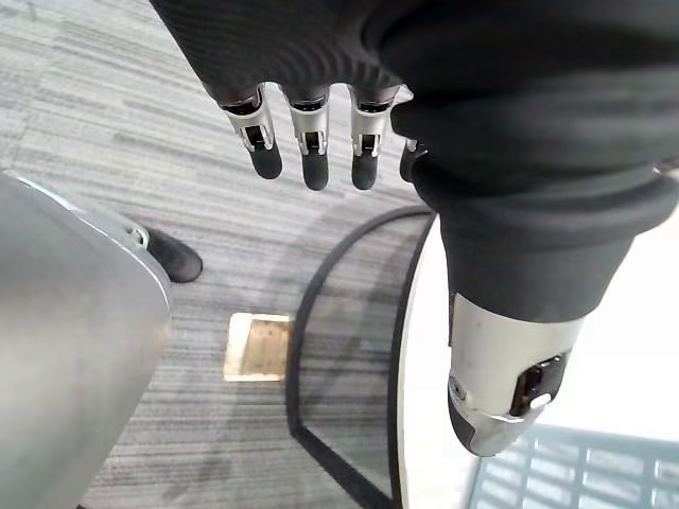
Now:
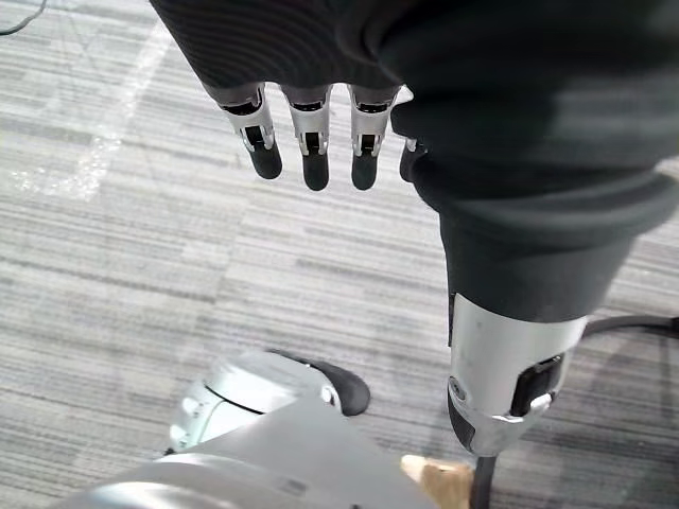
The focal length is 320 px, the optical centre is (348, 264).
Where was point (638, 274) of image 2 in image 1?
hidden
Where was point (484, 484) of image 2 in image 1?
[302, 330]
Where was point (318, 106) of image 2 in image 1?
on the gripper
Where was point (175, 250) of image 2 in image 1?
out of view
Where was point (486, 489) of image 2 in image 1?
[303, 333]
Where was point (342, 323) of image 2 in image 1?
[171, 203]
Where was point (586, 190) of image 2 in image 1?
on the gripper
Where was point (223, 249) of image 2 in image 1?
[16, 115]
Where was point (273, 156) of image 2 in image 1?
on the gripper
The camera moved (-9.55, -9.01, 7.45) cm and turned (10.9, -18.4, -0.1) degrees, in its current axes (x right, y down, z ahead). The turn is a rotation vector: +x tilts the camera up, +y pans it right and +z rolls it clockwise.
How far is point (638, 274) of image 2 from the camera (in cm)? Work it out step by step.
Match in image 1: hidden, so can't triangulate
Depth ≈ 59.1 cm
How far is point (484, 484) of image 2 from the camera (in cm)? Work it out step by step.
Match in image 1: (302, 330)
Lens distortion: small
With the camera's turn undone = (302, 330) rotated by (-10.9, 18.4, 0.1) degrees = (406, 398)
Disparity in y = 398 − 484 = -86 px
Pixels from centre = 398 − 264 = 134 px
Depth = (focal length × move down − pixels from centre × move ahead) / disparity = (320 × (-9.01) − 134 × 7.45) / (-86) = (-2883.2 − 998.3) / (-86) = -3881.5 / (-86) = 45.1 cm
